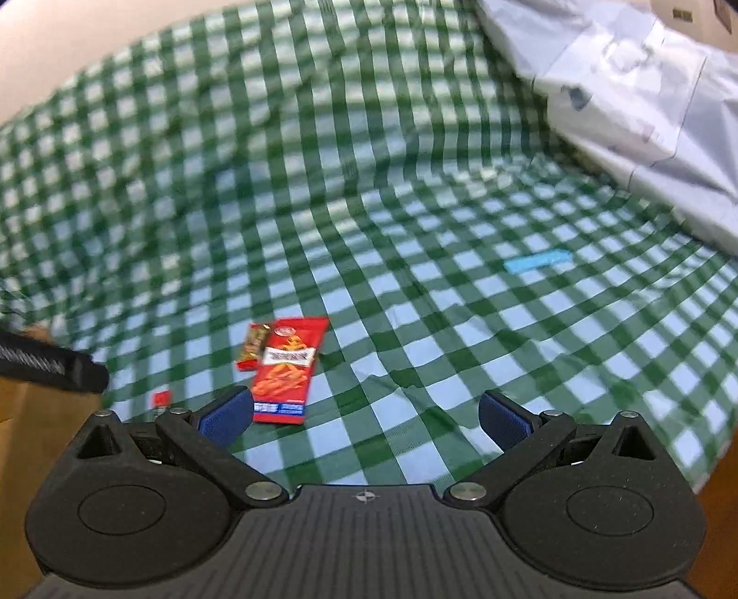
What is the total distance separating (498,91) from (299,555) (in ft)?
2.60

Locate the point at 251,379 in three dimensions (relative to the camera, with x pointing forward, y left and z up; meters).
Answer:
(0.333, 0.119, -0.080)

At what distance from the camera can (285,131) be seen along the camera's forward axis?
514 millimetres

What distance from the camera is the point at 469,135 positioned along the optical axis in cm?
61.3

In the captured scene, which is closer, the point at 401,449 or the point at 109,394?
the point at 401,449

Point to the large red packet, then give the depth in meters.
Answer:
(288, 369), 0.328 meters

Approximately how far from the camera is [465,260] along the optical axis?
0.43m

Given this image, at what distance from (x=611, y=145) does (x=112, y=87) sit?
3.062 ft

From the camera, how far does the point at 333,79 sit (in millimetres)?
507

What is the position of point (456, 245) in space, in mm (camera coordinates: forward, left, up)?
(463, -119, 74)

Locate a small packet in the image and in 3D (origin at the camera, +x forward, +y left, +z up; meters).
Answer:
(251, 353), at (0.353, 0.125, -0.057)

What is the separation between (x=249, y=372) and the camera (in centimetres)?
34.0

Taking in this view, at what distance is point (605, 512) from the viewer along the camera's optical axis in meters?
0.04

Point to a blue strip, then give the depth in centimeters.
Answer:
(537,261), 41.3 centimeters

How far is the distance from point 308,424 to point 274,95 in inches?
19.75

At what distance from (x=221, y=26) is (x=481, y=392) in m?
0.67

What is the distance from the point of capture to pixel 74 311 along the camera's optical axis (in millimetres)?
455

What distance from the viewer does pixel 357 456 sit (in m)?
0.25

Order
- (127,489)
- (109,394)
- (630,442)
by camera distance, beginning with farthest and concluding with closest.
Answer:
(109,394) > (630,442) > (127,489)

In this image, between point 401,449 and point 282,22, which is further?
point 282,22
